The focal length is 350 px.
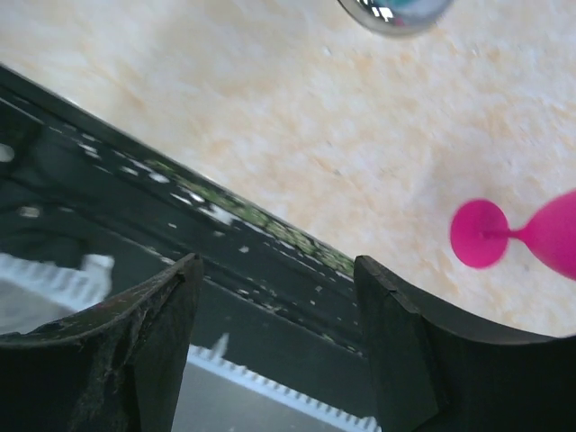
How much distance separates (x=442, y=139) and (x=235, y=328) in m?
0.28

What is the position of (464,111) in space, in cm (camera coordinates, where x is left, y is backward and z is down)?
(-18.8, -37.2, -11.5)

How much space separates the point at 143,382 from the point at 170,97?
0.27 m

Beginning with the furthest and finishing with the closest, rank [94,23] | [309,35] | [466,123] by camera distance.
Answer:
1. [466,123]
2. [309,35]
3. [94,23]

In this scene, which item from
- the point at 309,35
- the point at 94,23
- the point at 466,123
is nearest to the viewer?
the point at 94,23

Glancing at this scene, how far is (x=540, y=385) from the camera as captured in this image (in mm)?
49

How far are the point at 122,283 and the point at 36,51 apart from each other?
0.20m

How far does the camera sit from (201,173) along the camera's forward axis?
306mm

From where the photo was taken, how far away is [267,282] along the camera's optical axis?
0.31 metres

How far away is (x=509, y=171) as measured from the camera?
0.38 meters

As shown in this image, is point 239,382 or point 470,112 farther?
point 470,112

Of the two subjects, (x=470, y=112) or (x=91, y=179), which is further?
(x=470, y=112)

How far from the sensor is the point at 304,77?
1.086ft

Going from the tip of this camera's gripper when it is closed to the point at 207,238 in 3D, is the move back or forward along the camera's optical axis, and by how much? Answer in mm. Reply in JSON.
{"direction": "forward", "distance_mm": 154}

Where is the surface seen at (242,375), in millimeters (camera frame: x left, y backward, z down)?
(39, -303, 135)

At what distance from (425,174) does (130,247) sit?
286mm

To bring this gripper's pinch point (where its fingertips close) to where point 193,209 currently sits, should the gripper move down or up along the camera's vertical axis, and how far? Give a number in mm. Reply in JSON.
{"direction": "up", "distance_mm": 29}

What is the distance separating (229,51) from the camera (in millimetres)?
315

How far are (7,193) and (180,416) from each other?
0.23m

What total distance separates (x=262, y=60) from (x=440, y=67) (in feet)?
0.62

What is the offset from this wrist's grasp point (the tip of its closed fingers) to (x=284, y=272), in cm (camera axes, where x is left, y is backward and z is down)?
(-0.1, -16.8, 2.8)

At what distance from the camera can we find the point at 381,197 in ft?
1.13

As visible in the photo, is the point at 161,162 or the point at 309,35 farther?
the point at 309,35

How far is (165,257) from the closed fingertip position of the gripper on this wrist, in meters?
0.18

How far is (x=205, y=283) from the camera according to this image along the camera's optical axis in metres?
0.30

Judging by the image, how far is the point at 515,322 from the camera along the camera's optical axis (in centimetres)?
37.8

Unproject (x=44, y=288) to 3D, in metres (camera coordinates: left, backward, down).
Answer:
(0.190, -0.272, 0.054)
